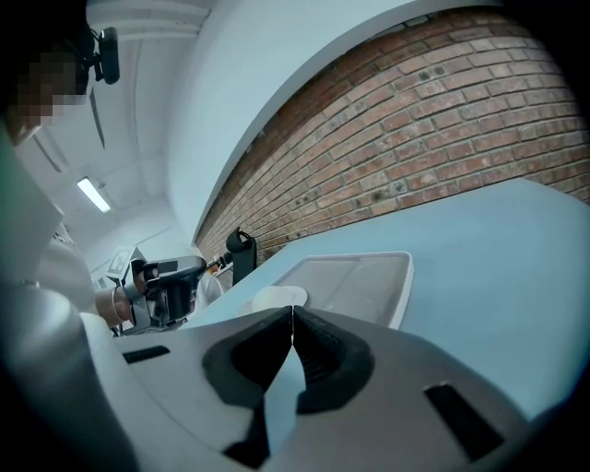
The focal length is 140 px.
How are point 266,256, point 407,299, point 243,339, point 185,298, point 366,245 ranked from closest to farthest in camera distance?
point 243,339 < point 407,299 < point 185,298 < point 366,245 < point 266,256

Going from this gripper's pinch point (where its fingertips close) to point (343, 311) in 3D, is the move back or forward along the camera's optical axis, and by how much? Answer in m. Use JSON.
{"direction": "forward", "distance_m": 0.090}

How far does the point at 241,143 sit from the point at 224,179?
1.419 feet

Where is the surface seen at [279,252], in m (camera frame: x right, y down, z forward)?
(-0.090, 0.096, 0.824)

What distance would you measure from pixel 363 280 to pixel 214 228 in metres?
1.987

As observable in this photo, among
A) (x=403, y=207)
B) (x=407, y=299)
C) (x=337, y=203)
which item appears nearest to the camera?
(x=407, y=299)

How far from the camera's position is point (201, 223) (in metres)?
1.859

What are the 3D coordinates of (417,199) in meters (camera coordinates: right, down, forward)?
(0.481, -0.143, 0.435)

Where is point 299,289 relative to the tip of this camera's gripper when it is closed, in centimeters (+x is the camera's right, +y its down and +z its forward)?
(1.7, 7.6, 21.4)

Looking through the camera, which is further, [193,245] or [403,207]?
[193,245]

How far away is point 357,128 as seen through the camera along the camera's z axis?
45.5 cm

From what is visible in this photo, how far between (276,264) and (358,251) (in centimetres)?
39.0

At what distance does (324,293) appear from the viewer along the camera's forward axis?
0.264 metres

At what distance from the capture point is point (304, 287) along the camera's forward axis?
12.73 inches

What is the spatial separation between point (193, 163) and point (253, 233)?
955 mm

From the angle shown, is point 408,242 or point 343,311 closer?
point 343,311

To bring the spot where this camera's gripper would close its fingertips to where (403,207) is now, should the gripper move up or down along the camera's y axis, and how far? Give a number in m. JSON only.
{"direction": "up", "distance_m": 0.168}

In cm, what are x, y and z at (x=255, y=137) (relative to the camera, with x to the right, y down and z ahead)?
(-24.5, -61.9, 75.4)

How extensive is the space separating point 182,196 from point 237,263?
1.662 meters

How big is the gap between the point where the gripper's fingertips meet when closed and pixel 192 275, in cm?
20.5

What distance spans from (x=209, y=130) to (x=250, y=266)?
3.368 ft

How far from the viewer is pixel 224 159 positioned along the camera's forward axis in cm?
80.8

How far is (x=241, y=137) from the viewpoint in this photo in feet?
2.121

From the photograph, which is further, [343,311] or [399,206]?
[399,206]

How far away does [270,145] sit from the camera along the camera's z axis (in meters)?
0.722

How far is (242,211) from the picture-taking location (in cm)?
117.5

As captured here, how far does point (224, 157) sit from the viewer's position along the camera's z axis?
31.39 inches
